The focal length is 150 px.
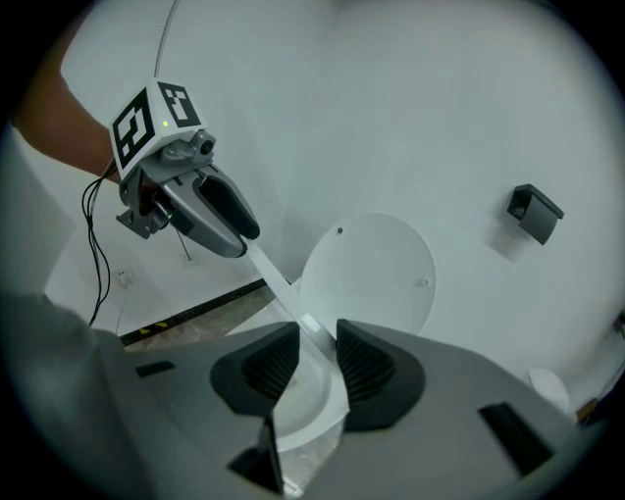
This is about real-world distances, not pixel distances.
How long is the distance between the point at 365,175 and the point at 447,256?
1.556 ft

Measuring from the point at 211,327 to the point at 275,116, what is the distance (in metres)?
1.181

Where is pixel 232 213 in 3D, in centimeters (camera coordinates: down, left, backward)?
(-4.8, 10.6, -17.9)

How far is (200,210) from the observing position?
0.112 metres

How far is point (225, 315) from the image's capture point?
0.811 meters

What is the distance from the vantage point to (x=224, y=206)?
174 mm

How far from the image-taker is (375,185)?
571 millimetres

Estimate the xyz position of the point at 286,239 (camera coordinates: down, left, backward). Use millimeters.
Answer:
(-73, 187, -1030)

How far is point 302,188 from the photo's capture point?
826mm

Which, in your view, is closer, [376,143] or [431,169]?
[431,169]

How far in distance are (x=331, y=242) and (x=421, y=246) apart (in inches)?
9.60

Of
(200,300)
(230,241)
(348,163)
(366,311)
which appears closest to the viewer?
(230,241)

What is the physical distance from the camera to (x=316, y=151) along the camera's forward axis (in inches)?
27.58

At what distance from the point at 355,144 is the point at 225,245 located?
69.7 cm

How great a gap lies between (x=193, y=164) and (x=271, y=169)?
0.696 meters

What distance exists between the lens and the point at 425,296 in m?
0.263

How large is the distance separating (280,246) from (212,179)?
0.954m

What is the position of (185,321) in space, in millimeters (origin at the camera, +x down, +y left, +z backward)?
(417, 741, -663)

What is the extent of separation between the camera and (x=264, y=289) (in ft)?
3.667

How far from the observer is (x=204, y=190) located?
148 millimetres

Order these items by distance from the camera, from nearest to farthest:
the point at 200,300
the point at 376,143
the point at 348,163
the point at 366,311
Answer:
the point at 366,311 → the point at 376,143 → the point at 348,163 → the point at 200,300

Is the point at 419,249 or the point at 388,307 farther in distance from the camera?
the point at 388,307

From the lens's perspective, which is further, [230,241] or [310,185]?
[310,185]
